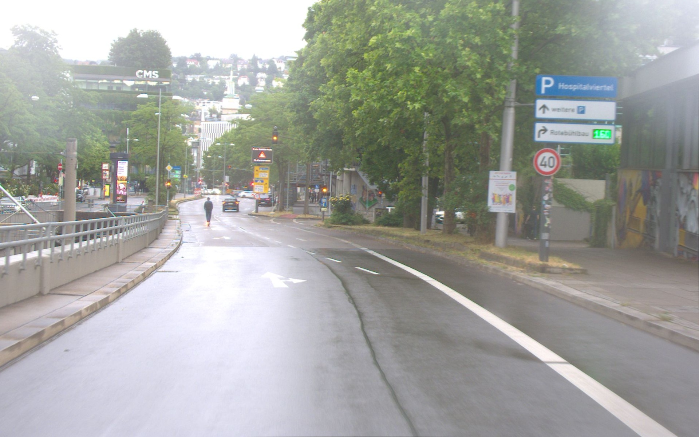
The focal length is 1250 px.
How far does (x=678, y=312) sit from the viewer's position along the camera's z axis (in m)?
16.9

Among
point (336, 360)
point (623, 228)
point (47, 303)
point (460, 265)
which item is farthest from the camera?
point (623, 228)

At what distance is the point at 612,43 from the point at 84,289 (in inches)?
890

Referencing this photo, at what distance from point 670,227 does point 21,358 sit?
3059 centimetres

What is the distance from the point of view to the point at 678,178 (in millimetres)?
38691

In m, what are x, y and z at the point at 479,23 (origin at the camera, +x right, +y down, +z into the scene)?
(3.53, -5.06, 33.31)

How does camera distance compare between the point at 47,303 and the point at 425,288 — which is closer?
the point at 47,303

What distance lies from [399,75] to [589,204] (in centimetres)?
3543

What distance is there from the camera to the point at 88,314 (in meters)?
15.6

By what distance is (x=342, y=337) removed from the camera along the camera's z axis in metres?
14.0

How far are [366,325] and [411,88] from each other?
58.6 ft

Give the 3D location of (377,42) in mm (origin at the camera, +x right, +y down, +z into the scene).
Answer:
(951, -5289, 38653)

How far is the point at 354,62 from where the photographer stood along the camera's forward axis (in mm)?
40437

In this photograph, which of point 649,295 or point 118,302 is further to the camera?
point 649,295

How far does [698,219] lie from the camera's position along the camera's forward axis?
113ft

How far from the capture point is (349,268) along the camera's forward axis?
28316 millimetres

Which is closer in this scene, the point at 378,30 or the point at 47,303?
the point at 47,303

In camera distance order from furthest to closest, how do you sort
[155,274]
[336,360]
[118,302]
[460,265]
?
[460,265] > [155,274] > [118,302] > [336,360]

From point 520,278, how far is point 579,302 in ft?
21.7

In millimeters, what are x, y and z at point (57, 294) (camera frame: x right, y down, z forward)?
(-4073, 1124, 17525)

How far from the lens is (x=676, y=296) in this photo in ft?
66.5

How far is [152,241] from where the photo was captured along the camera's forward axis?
35.6 metres

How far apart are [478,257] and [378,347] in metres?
19.9
